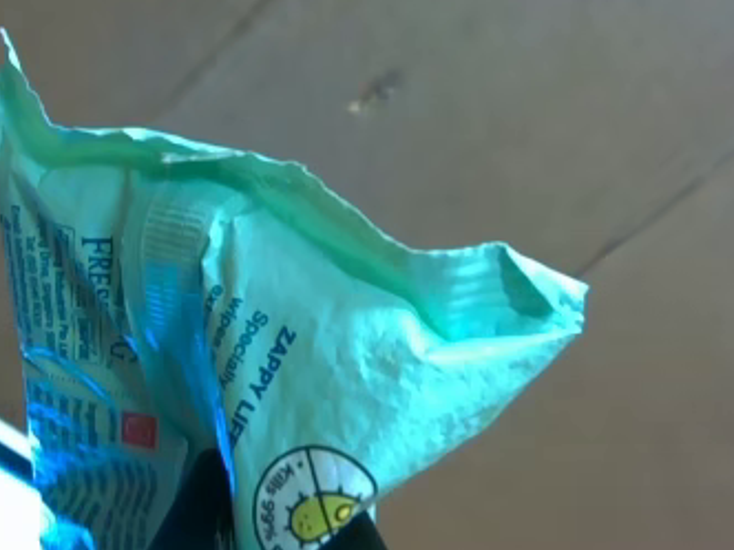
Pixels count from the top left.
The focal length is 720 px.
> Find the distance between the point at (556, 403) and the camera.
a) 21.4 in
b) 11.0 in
b
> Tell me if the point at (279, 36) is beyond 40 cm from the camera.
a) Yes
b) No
b
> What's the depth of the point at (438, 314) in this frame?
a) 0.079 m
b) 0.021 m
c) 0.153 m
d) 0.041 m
a
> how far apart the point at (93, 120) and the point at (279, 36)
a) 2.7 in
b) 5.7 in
a
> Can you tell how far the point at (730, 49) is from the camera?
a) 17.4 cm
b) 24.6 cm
b
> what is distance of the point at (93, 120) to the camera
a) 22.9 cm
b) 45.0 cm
a
